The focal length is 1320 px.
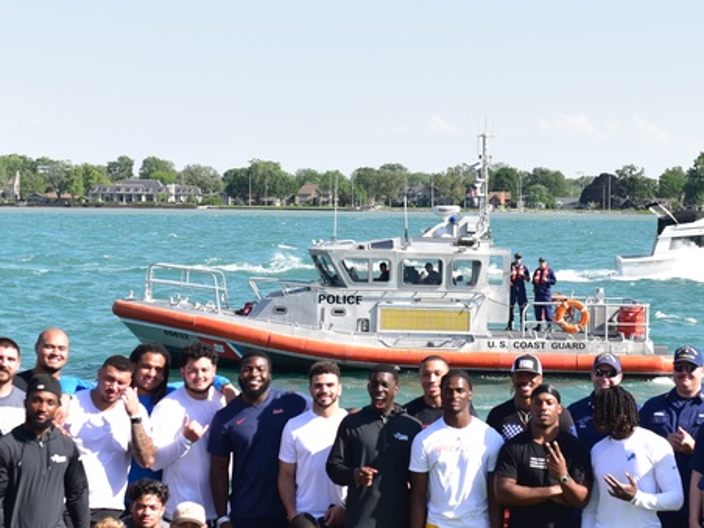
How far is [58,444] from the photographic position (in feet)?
20.9

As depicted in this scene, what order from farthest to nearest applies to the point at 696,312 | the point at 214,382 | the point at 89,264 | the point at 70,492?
the point at 89,264, the point at 696,312, the point at 214,382, the point at 70,492

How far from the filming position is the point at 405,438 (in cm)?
678

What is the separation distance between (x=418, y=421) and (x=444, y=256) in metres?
16.3

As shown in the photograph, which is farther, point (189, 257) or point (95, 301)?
point (189, 257)

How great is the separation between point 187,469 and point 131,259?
243 ft

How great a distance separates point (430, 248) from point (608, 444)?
55.0 ft

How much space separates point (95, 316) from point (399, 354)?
23.6 meters

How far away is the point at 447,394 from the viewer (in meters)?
6.53

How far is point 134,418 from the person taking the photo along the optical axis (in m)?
7.21

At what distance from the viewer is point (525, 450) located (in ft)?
21.1

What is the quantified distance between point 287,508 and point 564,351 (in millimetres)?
16457

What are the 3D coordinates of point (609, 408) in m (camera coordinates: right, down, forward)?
(1.25, 0.70, 6.40)

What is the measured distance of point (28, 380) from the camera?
684 centimetres

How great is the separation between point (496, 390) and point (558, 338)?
61.0 inches

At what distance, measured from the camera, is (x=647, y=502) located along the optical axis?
6.28 meters

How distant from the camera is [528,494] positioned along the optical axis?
635cm

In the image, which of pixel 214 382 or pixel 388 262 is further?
pixel 388 262

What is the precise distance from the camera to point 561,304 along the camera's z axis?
23406 mm

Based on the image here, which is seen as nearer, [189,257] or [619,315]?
[619,315]

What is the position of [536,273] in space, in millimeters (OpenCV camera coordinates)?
(3416, 175, 24381)

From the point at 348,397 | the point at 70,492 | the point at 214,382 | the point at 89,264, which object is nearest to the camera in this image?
the point at 70,492

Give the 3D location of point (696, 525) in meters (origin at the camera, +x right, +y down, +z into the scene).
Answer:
(1.73, 1.32, 6.61)
